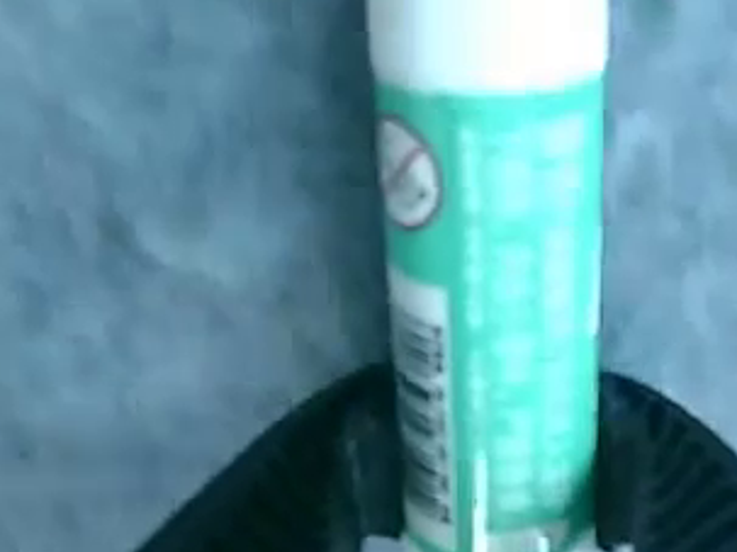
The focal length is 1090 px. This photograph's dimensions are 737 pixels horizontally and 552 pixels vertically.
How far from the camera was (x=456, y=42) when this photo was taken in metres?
0.088

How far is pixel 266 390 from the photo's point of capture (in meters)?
0.132

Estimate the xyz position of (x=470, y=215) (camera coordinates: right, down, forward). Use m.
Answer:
(0.009, -0.005, 0.095)

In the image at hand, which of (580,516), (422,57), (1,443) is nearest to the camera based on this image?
(422,57)

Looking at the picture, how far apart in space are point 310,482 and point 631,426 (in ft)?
0.105

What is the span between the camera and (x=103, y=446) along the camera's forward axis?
137mm

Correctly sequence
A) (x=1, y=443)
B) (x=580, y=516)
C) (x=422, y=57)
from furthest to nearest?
(x=1, y=443) → (x=580, y=516) → (x=422, y=57)

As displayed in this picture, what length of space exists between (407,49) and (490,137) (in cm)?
1.0

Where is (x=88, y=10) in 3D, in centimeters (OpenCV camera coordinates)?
(-2.6, -2.6, 11.0)

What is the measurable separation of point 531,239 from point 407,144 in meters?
0.014

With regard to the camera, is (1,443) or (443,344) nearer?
(443,344)

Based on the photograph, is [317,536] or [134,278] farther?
[134,278]

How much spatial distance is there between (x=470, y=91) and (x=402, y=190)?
0.013 m

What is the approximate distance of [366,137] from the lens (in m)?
0.115

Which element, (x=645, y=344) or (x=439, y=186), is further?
(x=645, y=344)

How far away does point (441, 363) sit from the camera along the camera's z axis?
0.103 meters

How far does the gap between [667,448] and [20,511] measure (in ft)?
0.263

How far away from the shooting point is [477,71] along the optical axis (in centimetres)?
8.9

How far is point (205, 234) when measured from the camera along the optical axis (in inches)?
4.78

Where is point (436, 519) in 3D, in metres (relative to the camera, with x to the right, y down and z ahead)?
(0.007, 0.024, 0.113)

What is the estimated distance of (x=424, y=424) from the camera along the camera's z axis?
0.356 feet

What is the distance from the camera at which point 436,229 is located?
0.097 meters

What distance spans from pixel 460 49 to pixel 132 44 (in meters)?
0.038
